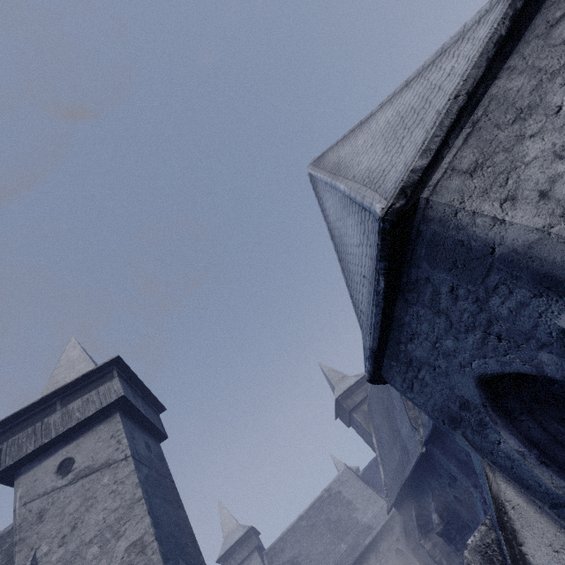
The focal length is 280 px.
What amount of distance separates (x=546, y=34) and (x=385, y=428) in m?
21.9

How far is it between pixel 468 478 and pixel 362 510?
22979mm

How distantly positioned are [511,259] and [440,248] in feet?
1.76

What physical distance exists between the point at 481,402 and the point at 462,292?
51.0 inches

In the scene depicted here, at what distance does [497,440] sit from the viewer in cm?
300

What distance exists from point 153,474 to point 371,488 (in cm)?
2954

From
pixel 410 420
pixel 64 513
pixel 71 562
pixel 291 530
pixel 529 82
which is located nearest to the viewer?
pixel 529 82

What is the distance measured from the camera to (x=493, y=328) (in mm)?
2500

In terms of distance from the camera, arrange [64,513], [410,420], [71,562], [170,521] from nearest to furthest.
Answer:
[71,562] → [64,513] → [170,521] → [410,420]

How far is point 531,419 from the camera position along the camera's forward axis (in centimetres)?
288

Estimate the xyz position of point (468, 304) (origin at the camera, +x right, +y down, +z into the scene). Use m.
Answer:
(1.70, 0.20, 2.58)

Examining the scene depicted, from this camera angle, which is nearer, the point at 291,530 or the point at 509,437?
the point at 509,437

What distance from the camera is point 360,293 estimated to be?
178 inches

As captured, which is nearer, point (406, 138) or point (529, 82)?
point (529, 82)

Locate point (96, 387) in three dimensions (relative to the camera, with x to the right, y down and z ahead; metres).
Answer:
(-6.43, 3.62, 9.78)

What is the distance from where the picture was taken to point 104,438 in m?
8.80

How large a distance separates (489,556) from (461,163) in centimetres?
410

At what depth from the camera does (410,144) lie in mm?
3145

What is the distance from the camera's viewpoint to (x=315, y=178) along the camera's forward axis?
6.73m

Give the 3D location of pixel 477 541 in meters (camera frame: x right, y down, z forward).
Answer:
(2.20, 2.93, 3.20)

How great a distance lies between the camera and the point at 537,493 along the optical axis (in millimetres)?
2863

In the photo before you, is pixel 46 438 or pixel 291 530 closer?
pixel 46 438

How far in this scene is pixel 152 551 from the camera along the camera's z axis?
668 centimetres
